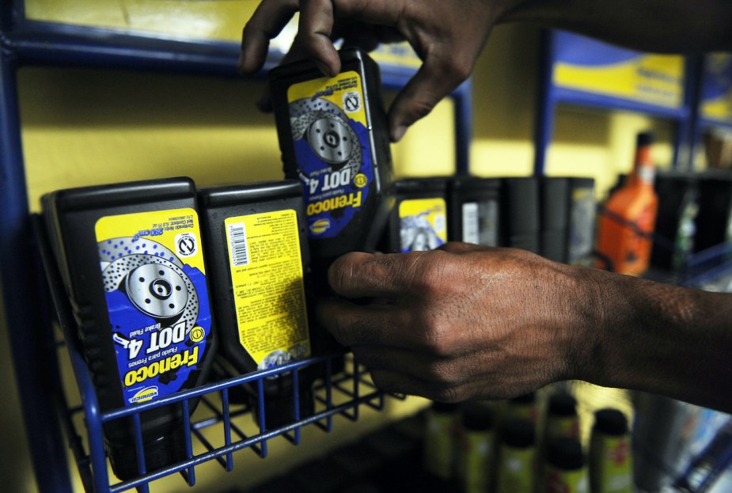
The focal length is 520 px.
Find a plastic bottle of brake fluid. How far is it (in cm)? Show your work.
Position in the image: (135, 304)
Edge pixels: (121, 185), (157, 468)
Size in pixels = √((157 - 121)² + (468 - 185)²) = 285 px
Physical size ≈ 13.9 cm
Distance = focal length · physical size / size in pixels = 520 · 13.9 / 285 = 25.4 cm
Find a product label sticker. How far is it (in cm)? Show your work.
Position in the image: (155, 299)
Edge pixels: (149, 212), (163, 396)
Size in pixels = √((163 - 149)² + (396 - 212)²) = 185 px
Physical size ≈ 9.1 cm
Distance = focal length · physical size / size in pixels = 520 · 9.1 / 185 = 25.6 cm
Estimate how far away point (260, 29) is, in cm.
32.9
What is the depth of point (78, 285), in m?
0.243
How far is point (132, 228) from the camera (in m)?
0.251
